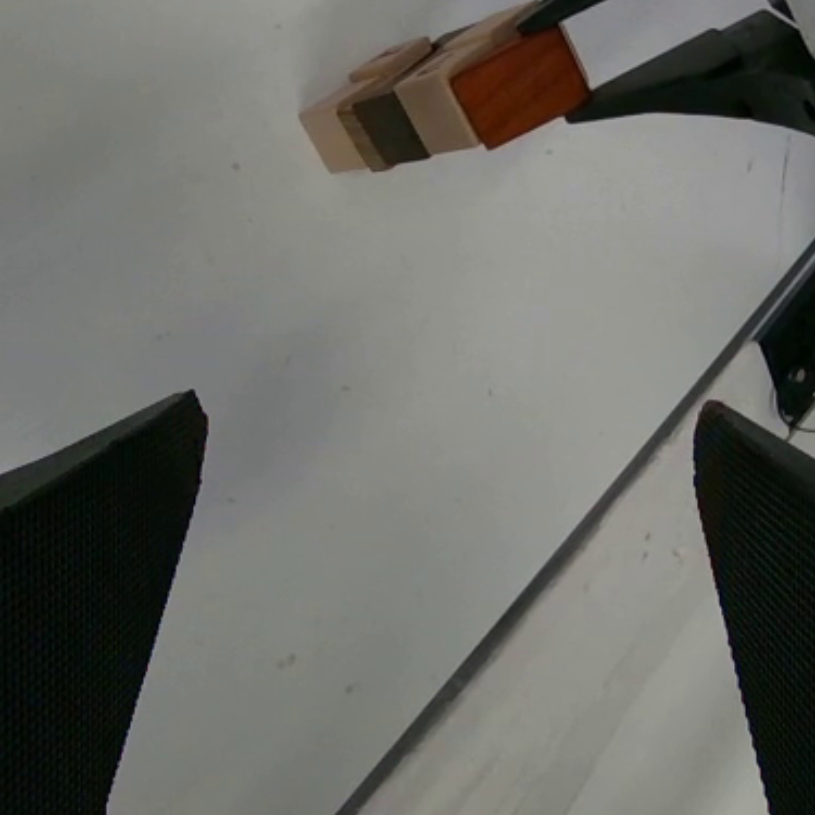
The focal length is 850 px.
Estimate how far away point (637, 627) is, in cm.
54.2
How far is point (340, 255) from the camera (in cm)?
39.3
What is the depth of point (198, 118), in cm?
34.7
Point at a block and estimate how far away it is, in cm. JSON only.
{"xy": [531, 83], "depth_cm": 30.1}
